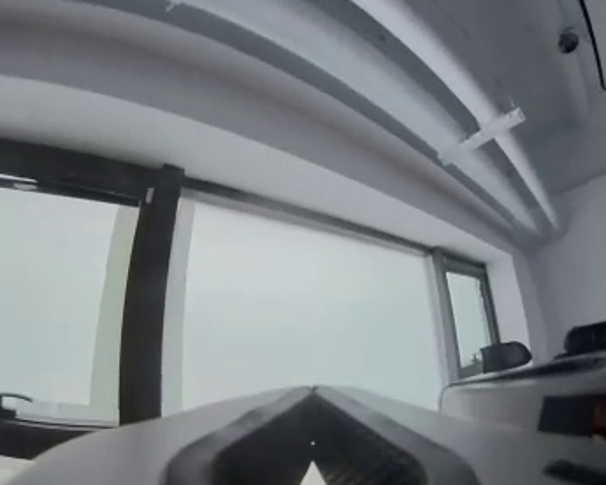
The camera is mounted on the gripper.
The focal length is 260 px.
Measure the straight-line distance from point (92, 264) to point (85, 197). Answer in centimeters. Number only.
23
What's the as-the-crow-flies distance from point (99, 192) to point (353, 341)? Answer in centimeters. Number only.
119
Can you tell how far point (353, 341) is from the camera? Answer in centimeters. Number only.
117
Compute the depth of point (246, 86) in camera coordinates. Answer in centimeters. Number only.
85
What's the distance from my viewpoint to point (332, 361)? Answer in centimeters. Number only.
108
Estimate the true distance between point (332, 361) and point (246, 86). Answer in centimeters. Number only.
113
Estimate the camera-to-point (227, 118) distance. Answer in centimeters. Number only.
76
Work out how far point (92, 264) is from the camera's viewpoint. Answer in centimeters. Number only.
73
